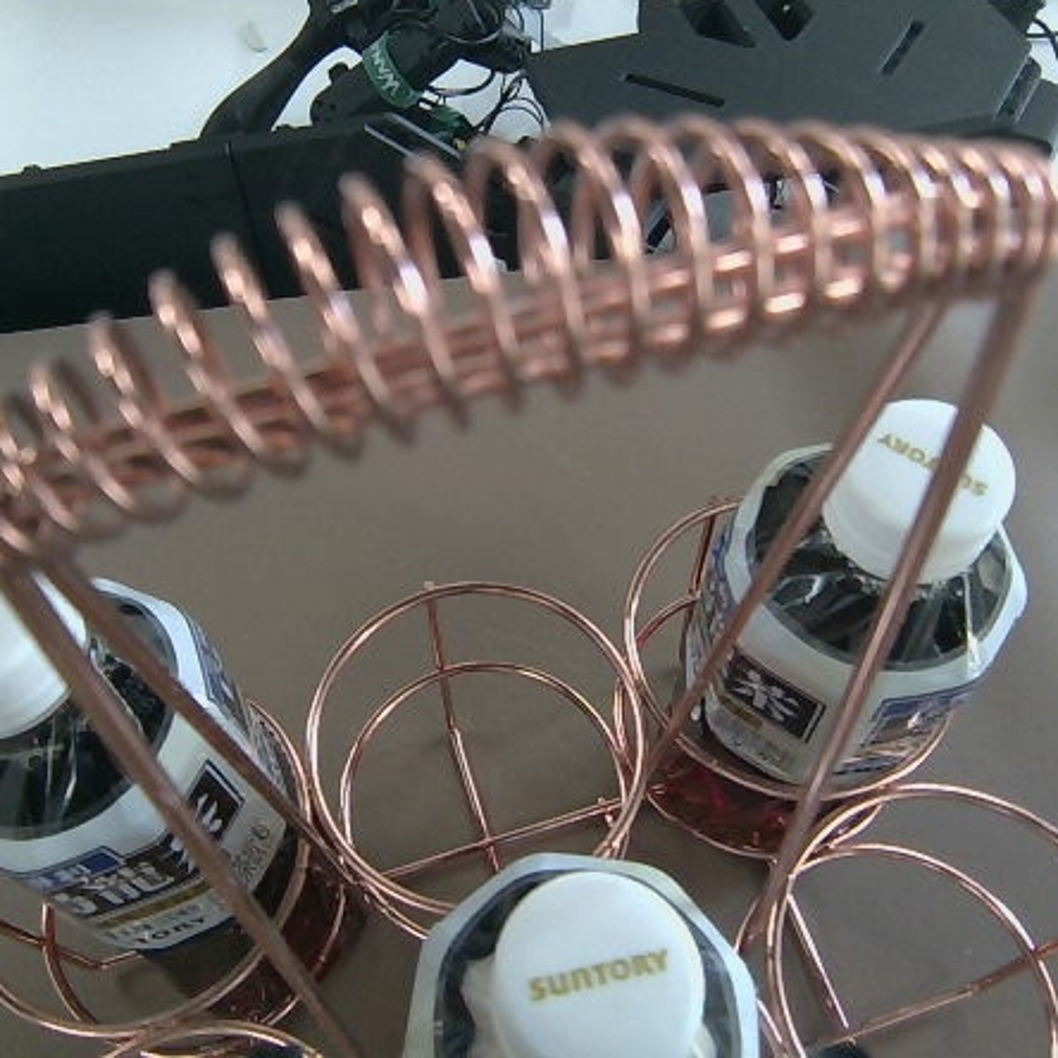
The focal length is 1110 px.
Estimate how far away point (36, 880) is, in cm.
21.7
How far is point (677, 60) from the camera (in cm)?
55.9
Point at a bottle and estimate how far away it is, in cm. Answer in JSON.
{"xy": [575, 951], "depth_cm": 15.7}
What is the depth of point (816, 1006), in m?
0.35
